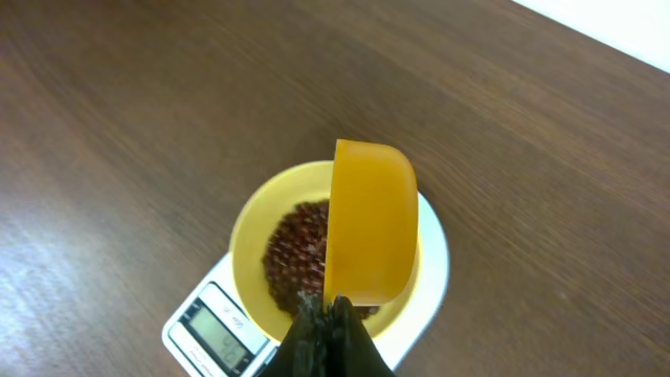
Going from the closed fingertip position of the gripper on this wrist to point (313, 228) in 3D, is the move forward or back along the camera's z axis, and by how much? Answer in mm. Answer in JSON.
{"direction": "forward", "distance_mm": 156}

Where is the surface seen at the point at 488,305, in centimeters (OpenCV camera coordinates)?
(12.4, 9.3, 26.8)

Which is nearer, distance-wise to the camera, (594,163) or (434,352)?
(434,352)

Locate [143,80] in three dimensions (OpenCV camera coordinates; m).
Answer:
(-0.215, -0.123, 0.385)

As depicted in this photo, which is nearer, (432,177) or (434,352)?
(434,352)

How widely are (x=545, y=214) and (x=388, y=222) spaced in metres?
0.244

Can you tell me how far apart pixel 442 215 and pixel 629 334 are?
0.522ft

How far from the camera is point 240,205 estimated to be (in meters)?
0.317

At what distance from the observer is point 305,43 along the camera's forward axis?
383 mm

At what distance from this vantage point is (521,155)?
311 millimetres

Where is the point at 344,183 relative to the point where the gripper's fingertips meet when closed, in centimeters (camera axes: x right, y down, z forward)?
(0.4, -3.6, 1.8)

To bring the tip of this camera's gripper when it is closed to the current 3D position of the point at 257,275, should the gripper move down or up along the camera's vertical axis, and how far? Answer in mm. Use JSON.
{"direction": "down", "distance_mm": 25}

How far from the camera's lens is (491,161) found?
0.311m

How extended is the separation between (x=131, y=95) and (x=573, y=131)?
45.8 cm

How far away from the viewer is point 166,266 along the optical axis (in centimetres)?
30.2

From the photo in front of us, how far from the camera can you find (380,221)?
11.0 centimetres

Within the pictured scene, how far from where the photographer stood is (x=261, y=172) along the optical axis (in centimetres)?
32.8

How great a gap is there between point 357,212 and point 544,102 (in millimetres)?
311

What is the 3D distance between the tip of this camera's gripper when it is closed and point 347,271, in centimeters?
1.4

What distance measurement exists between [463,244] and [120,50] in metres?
0.438

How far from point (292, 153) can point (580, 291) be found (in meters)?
0.270

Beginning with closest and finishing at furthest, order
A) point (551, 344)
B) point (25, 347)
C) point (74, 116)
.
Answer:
1. point (551, 344)
2. point (25, 347)
3. point (74, 116)

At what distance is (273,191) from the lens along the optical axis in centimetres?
23.6

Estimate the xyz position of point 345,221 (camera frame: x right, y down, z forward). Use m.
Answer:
(0.004, 0.011, 0.108)

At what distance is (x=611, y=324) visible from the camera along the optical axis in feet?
0.837

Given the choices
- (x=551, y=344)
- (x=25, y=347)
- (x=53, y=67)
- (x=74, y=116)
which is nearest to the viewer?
(x=551, y=344)
